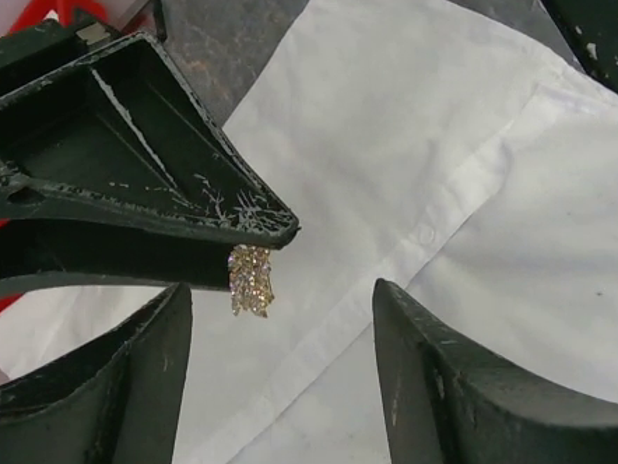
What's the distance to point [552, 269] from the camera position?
30.2 cm

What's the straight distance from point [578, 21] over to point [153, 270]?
29.0 cm

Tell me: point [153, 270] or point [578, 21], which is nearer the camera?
Point [153, 270]

